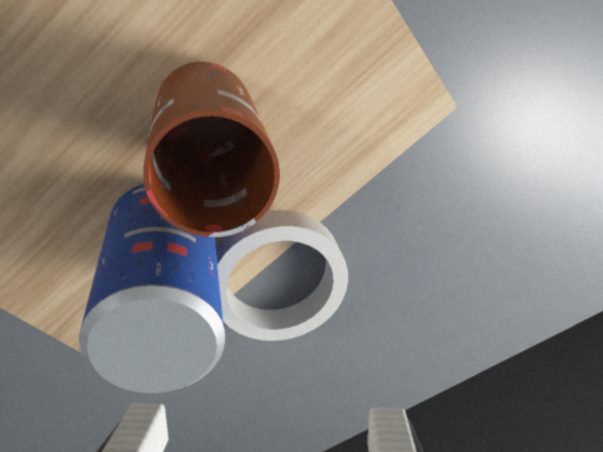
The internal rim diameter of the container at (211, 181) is 5.4 centimeters.
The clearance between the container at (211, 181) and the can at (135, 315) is 1.8 centimeters.
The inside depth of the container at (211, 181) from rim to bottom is 9.6 centimeters.
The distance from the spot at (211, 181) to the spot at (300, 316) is 13.9 centimeters.
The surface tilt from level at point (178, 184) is 90°.
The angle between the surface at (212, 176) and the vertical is 1°.
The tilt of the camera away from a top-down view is 31°.
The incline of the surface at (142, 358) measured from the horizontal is 0°.
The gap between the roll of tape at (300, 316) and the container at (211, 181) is 4.6 centimeters.
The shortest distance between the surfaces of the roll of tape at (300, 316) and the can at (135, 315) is 0.6 centimeters.
